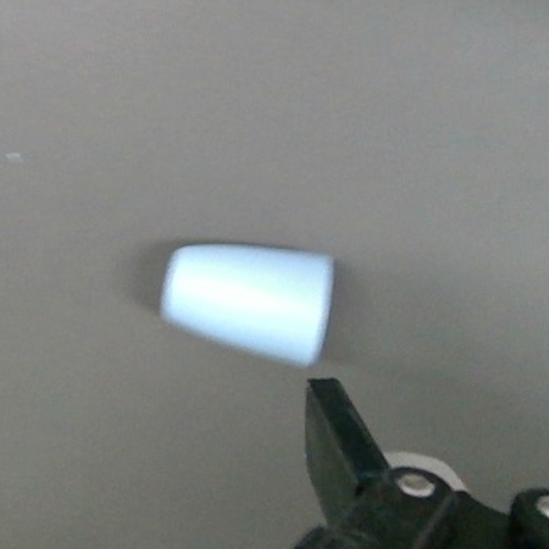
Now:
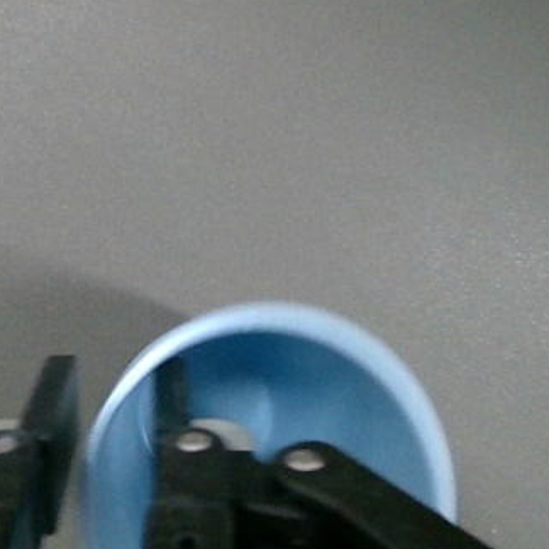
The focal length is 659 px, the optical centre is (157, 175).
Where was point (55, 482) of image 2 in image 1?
on the gripper
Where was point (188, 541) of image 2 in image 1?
on the gripper
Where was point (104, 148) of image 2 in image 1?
[229, 54]
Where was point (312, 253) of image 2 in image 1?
[348, 85]
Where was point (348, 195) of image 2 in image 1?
[363, 50]
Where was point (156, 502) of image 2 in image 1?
on the gripper
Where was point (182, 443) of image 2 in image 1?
on the gripper
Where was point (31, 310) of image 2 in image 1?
[211, 143]
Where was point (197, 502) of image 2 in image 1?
on the gripper
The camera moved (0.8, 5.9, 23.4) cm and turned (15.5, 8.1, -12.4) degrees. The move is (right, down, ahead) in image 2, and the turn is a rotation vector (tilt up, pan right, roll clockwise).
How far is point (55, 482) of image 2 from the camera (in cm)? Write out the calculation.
In image 1: it moves with the camera, so can't triangulate
Estimated depth ≈ 13.1 cm
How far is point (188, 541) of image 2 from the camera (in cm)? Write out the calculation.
In image 1: it moves with the camera, so can't triangulate
Estimated depth ≈ 8.7 cm
